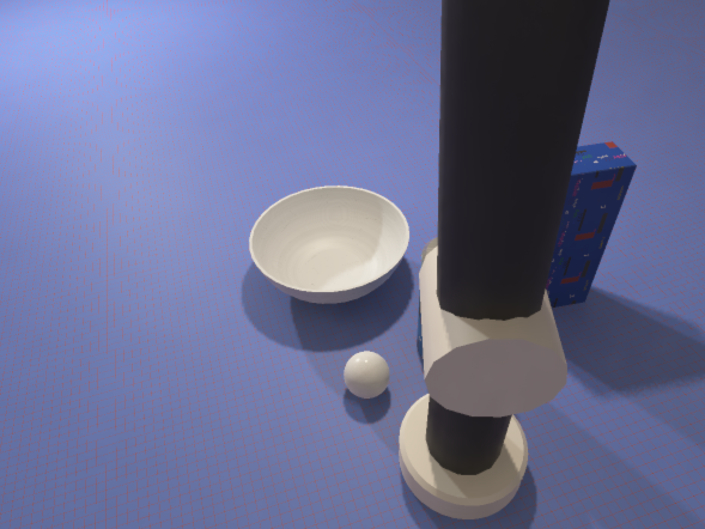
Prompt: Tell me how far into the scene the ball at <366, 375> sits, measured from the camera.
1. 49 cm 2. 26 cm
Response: 1

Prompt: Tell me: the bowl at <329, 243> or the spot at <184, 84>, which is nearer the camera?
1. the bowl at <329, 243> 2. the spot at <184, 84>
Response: 1

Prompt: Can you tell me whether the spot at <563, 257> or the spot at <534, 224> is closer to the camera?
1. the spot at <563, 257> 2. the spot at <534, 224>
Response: 2

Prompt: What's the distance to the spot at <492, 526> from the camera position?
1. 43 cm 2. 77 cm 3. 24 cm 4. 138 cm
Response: 1

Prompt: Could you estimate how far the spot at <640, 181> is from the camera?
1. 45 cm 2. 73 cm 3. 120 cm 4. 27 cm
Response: 2

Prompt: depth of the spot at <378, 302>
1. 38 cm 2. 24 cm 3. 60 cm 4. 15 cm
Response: 3

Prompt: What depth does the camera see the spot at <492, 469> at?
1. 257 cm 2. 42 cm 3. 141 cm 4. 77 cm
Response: 2

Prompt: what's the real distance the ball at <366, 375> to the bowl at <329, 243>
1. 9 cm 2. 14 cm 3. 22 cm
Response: 3

